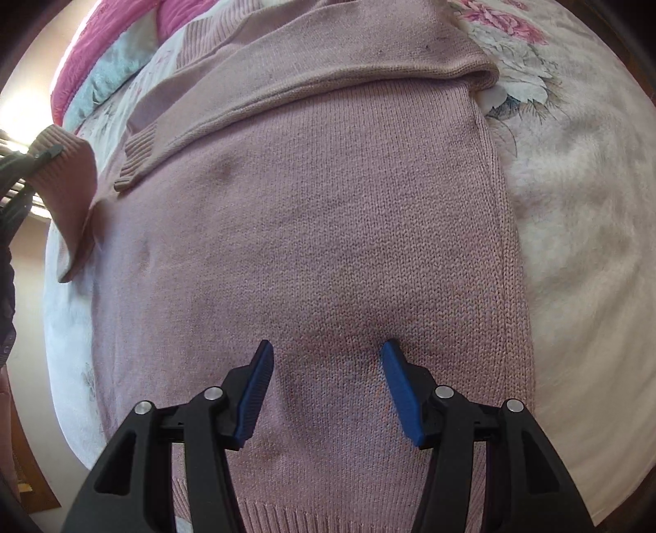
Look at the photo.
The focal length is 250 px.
closer one (the point at (299, 360), the point at (164, 236)): The point at (299, 360)
range to the pink knit sweater at (320, 229): 0.13 metres
the point at (157, 110) distance to camera: 0.22 metres
camera proximity the point at (448, 112) vs the point at (408, 372): The point at (408, 372)
lens-to-point at (431, 139) distance: 0.12 metres
camera depth of the point at (189, 130): 0.18 metres
